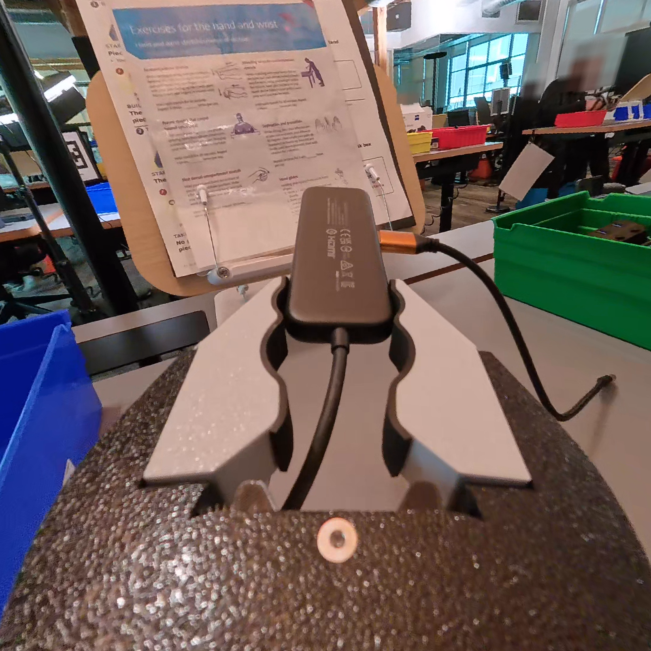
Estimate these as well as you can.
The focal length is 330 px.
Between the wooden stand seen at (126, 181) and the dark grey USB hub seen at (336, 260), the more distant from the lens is the wooden stand.
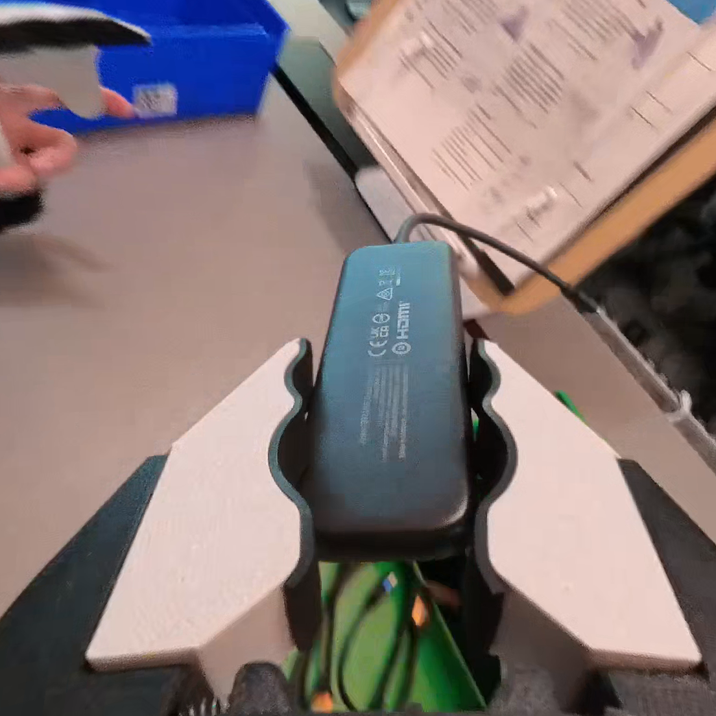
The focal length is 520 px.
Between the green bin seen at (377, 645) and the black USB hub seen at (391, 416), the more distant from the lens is the green bin.
